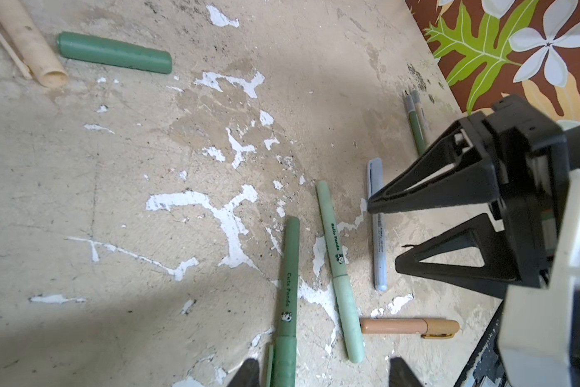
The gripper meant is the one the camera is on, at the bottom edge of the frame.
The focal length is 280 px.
how to center the jaws on the beige cap at 18,30? left or right, up or down, how much
left by 15.3 centimeters / up by 10.3 centimeters
How far ahead of your fingertips is the dark green cap at 114,54, counting only the way the gripper faces?
13.4 centimeters
Before approaching the dark green cap at 114,54, how far must I move horizontally and vertically to be lined up?
left by 12.5 centimeters / up by 9.4 centimeters
